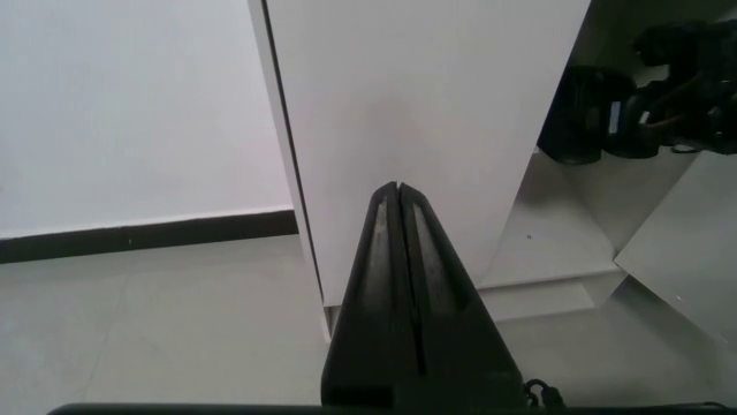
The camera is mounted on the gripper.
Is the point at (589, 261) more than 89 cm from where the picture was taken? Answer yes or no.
no
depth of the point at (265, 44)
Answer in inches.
9.9 in
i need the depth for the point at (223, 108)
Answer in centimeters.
53.9 cm
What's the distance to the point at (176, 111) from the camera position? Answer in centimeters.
53.4 cm
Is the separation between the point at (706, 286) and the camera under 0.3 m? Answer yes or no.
no
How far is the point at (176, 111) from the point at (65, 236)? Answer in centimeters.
33.6 cm
